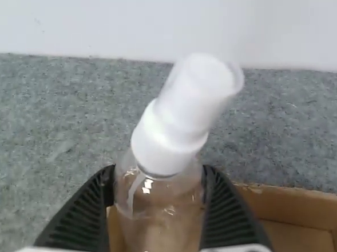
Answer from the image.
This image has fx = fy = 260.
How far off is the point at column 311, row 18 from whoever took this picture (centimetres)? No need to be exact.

23

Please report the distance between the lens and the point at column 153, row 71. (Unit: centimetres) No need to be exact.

28

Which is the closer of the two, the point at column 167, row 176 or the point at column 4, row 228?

point at column 167, row 176

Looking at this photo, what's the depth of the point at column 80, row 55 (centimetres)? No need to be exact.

29

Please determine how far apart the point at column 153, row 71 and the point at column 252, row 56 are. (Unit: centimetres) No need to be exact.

11

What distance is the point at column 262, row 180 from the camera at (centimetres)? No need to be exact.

21

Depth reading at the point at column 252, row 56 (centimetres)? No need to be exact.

27

